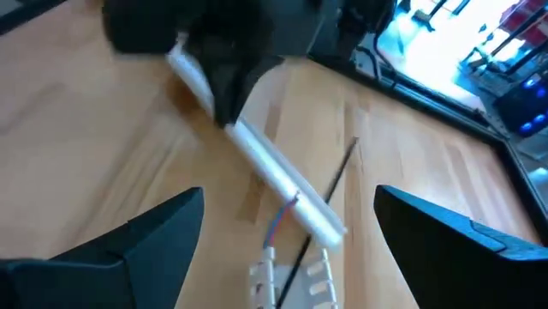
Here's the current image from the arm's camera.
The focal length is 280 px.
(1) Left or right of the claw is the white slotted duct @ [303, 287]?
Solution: Confirmed: right.
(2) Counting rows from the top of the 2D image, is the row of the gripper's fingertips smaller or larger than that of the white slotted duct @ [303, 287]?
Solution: The row number is smaller for the gripper's fingertips.
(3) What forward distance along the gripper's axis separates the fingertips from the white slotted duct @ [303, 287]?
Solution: 0.082 meters from the fingertips.
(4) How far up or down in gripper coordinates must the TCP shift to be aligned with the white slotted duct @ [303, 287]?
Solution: Move the gripper 0.128 meters down.
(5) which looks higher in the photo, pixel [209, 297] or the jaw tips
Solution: In the photo, the jaw tips appear higher than pixel [209, 297].
